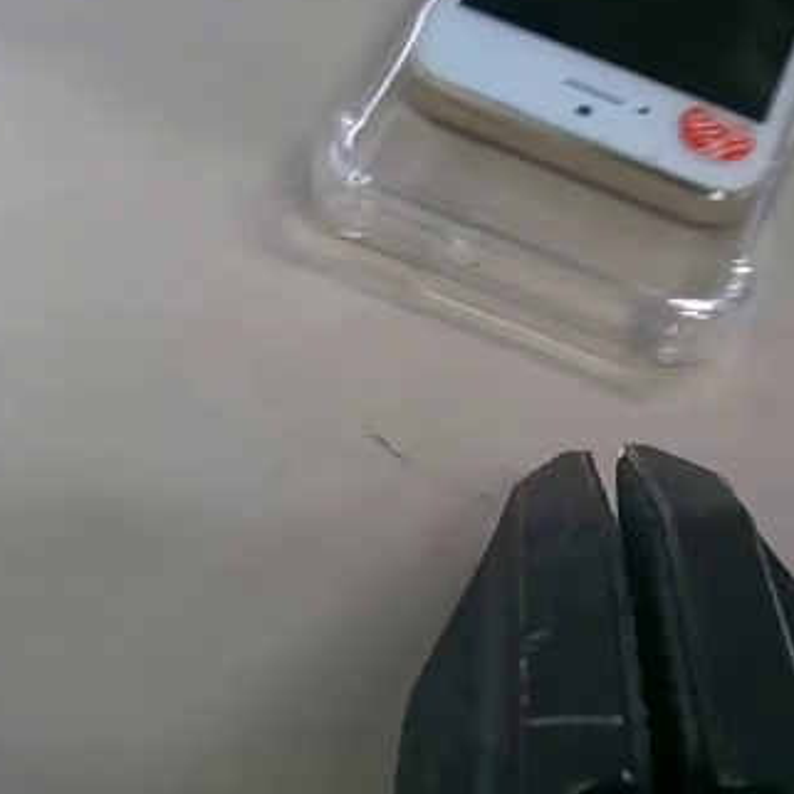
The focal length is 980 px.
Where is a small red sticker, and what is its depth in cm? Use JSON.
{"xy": [708, 134], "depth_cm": 13.7}
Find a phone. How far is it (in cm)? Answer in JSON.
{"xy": [631, 30], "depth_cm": 14.5}
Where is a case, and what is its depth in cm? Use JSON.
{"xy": [483, 238], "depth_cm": 13.0}
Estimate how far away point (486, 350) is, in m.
0.121
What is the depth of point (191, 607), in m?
0.095
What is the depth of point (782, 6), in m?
0.152
